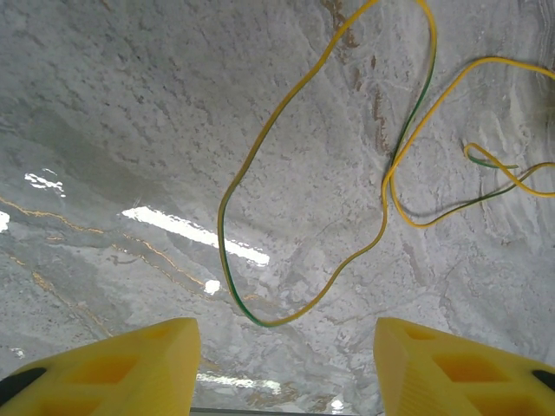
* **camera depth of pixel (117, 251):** 127 millimetres
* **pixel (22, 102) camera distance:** 97 millimetres
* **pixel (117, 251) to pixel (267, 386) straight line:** 126 millimetres
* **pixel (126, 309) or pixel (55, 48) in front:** pixel (55, 48)
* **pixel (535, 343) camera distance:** 351 millimetres
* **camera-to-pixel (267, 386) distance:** 199 millimetres
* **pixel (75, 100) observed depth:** 102 millimetres
